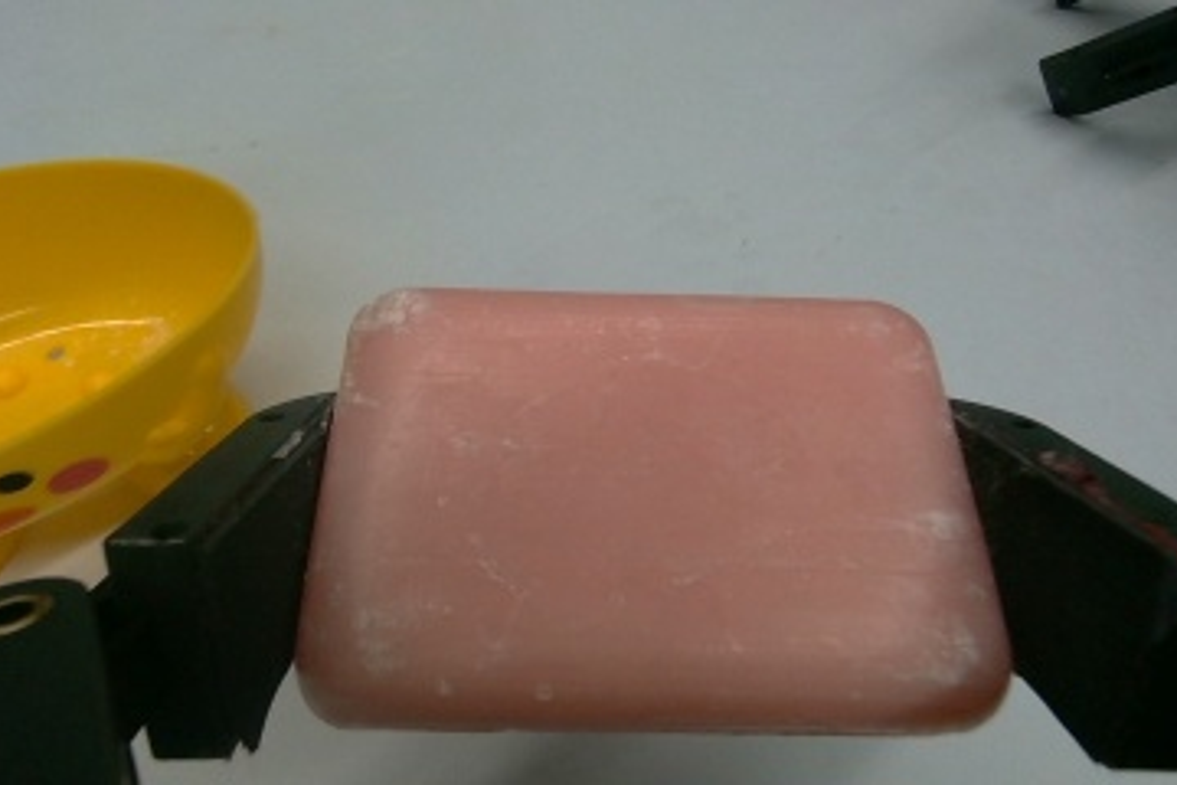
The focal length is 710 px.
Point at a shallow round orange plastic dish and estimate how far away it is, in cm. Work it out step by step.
Position in the image: (63, 273)
Edge pixels: (63, 161), (63, 544)
Size in the image = 544 - 161 = 383 px
Physical size ~ 8.6 cm
Distance = focal length * physical size / size in the image = 710 * 8.6 / 383 = 15.9 cm
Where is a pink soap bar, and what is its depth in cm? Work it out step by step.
Position in the image: (645, 541)
Edge pixels: (323, 508), (974, 515)
Size in the image = sqrt((974 - 323)**2 + (515 - 508)**2) = 651 px
Physical size ~ 7.0 cm
Distance = focal length * physical size / size in the image = 710 * 7.0 / 651 = 7.6 cm
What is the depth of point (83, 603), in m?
0.060
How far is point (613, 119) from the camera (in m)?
0.252
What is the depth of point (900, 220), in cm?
22.6
